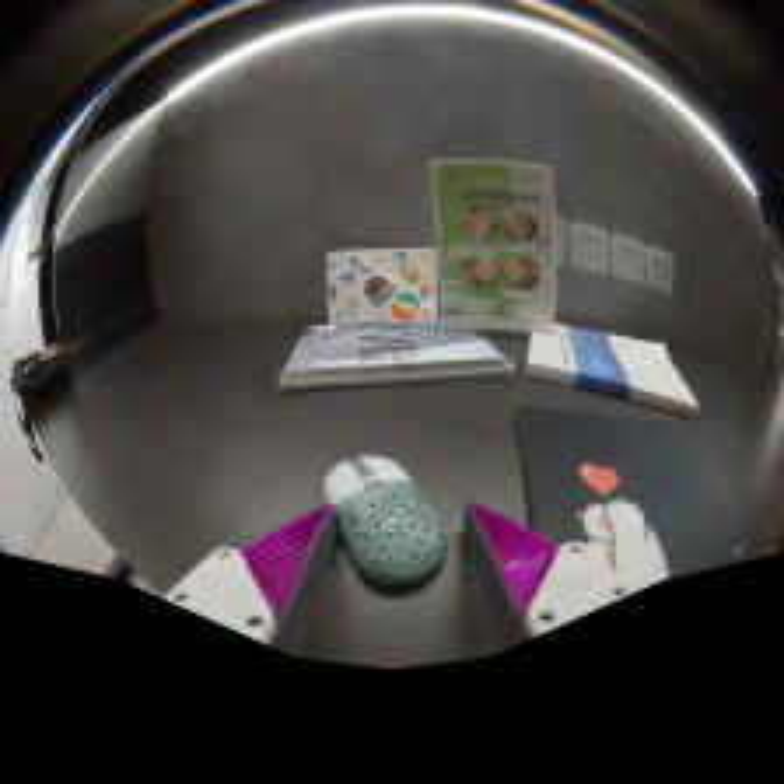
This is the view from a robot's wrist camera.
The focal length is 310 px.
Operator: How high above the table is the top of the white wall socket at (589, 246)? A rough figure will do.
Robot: It reaches 23cm.
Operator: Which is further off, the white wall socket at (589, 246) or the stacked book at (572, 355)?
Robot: The more distant is the white wall socket.
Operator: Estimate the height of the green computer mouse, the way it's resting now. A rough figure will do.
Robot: Its top is 4cm up.
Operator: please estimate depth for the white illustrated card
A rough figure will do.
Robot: Close to 56cm.
